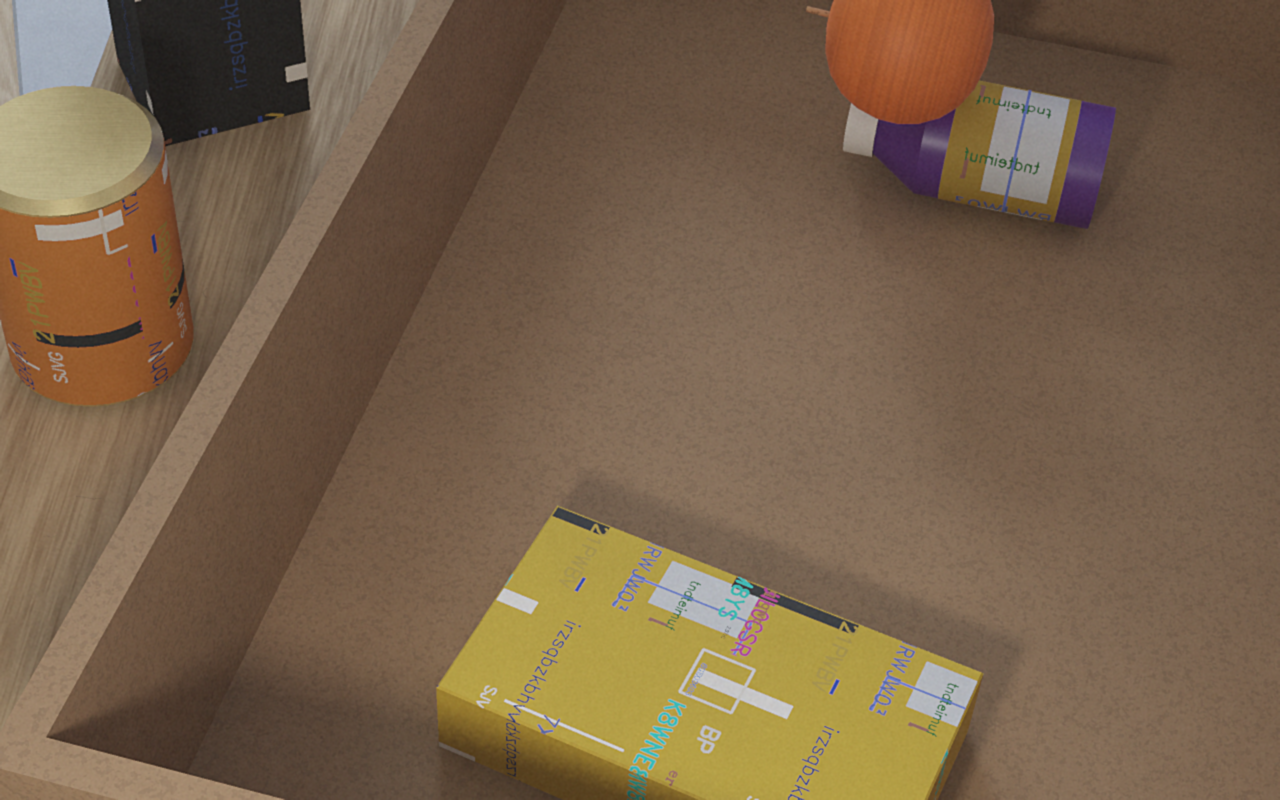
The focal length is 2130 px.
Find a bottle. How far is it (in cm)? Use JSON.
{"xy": [998, 152], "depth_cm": 91.5}
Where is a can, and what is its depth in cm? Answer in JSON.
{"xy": [89, 248], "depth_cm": 78.9}
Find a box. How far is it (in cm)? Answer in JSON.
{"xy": [691, 684], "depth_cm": 72.6}
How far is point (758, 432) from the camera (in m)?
0.856
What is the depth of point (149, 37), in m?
0.919
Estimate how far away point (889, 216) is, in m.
0.948
